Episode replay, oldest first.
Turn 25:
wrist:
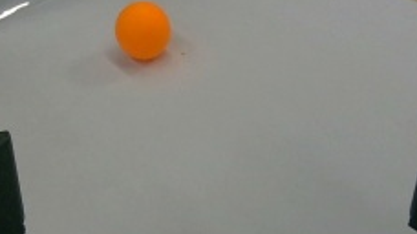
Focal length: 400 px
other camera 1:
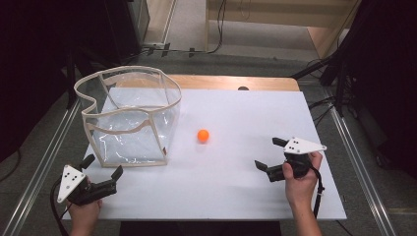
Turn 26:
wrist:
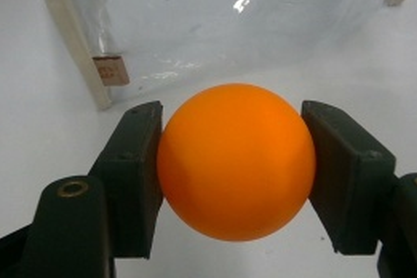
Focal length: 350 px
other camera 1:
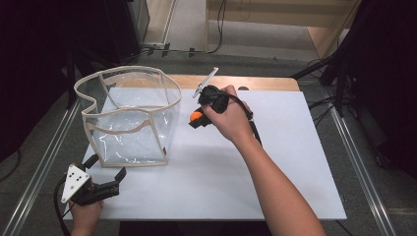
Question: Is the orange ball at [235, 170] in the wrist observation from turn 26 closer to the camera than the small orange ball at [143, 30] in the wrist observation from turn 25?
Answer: Yes

